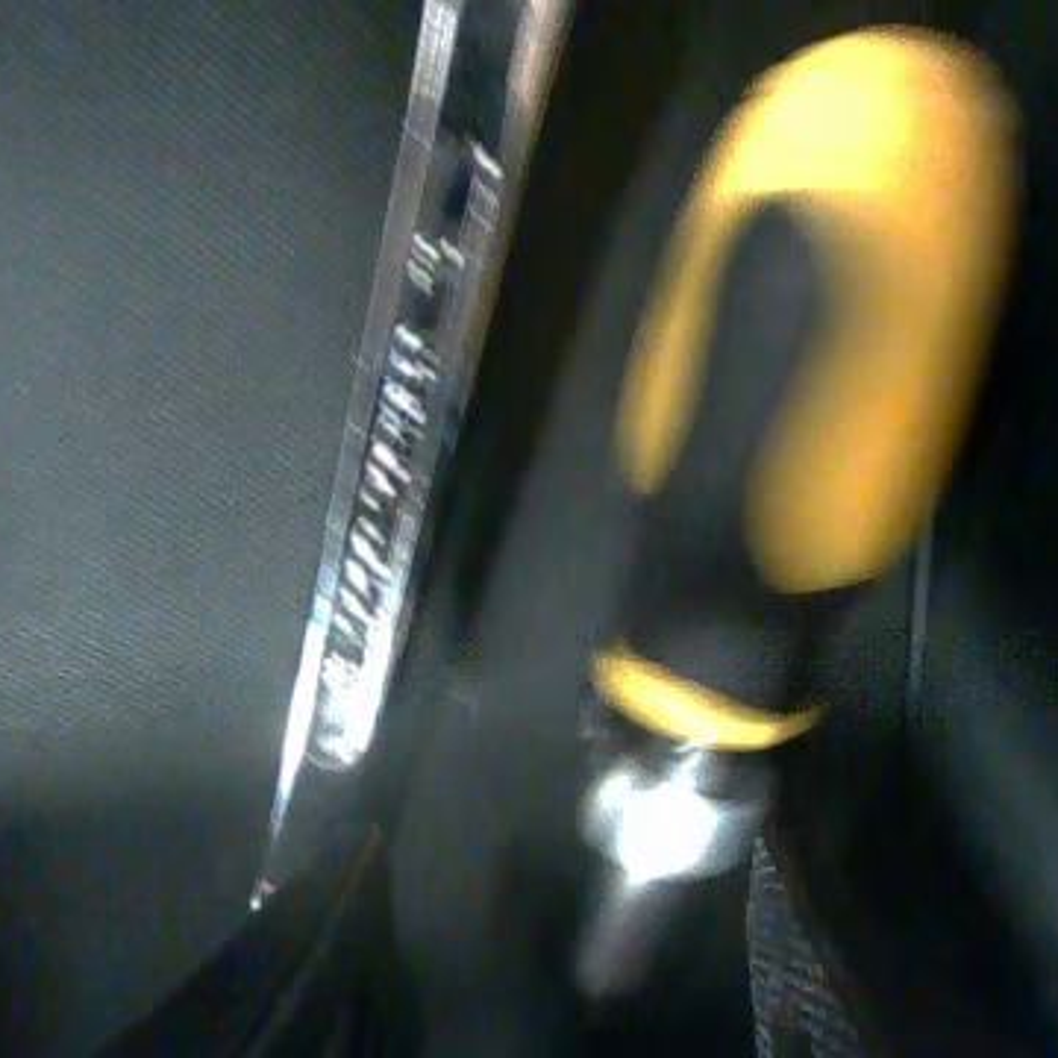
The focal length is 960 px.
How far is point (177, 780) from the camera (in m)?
0.114
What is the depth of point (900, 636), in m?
0.129
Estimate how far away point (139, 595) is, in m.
0.106
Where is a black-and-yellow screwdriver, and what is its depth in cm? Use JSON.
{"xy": [815, 333], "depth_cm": 8.6}
